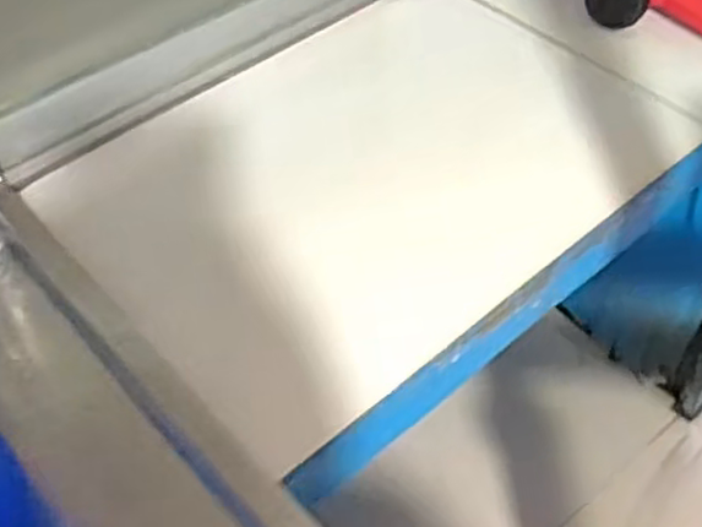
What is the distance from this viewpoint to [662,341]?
5.107 feet

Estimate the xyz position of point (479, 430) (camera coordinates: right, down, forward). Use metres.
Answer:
(0.230, 0.298, 1.543)

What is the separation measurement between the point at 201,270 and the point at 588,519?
39.17 inches

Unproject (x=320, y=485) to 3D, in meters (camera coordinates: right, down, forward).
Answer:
(-0.023, 0.165, 0.646)

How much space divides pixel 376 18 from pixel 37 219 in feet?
1.57

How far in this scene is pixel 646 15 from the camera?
972mm

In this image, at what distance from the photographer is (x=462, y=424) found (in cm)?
154.7

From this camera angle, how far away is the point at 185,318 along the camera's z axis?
27.96 inches

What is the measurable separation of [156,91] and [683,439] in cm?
114.1

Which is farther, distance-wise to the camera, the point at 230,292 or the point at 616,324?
the point at 616,324

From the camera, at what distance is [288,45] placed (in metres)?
1.00

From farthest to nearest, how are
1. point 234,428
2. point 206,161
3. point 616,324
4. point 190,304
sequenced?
point 616,324
point 206,161
point 190,304
point 234,428

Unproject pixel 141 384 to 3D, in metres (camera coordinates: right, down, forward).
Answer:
(-0.160, 0.092, 0.657)

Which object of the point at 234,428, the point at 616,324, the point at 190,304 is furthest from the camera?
the point at 616,324

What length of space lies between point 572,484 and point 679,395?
0.27 metres

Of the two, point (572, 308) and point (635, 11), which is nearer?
point (635, 11)

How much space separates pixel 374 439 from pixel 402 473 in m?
0.84

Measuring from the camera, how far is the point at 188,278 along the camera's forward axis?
738 mm

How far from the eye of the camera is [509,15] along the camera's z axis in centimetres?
101.4

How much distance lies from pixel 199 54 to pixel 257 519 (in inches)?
21.42

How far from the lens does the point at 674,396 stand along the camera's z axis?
62.64 inches

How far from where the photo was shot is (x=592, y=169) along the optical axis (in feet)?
2.73

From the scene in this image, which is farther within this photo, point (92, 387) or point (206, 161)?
point (206, 161)
